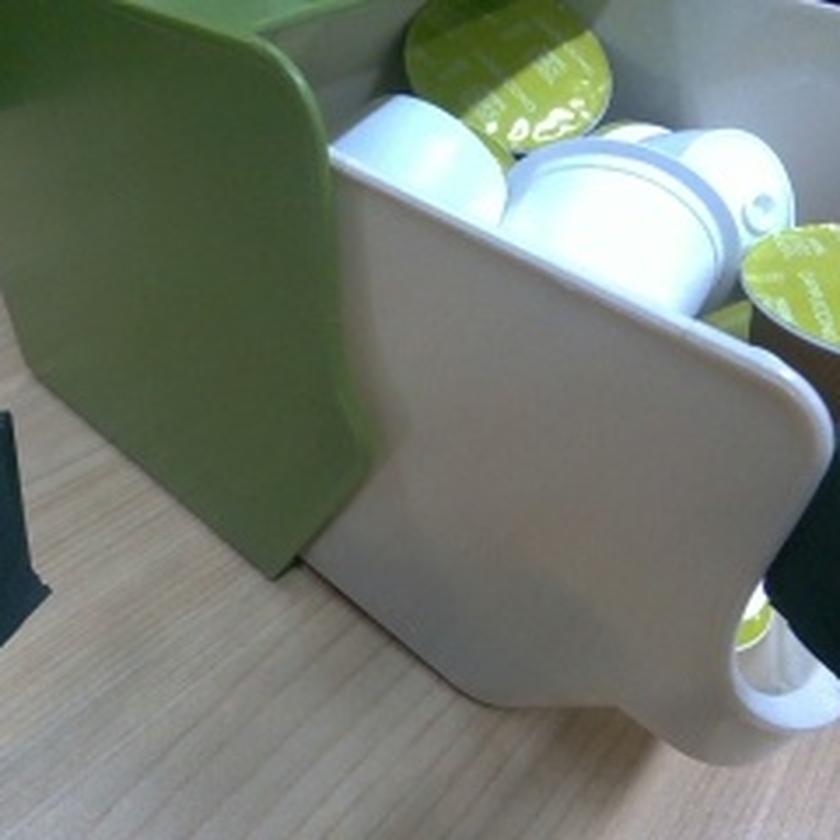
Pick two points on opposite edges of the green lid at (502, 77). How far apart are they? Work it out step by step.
Physical size: about 5.3 cm
Edge pixels: (411, 77), (610, 77)
Size in the image = 610 - 411 = 199 px
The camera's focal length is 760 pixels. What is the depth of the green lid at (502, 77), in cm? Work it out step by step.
Depth = focal length * physical size / size in the image = 760 * 5.3 / 199 = 20.2 cm
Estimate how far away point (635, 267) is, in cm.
15.4
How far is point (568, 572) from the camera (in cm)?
10.8
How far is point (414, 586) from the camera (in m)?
0.16
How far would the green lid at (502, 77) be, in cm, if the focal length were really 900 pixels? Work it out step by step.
Depth = focal length * physical size / size in the image = 900 * 5.3 / 199 = 24.0 cm
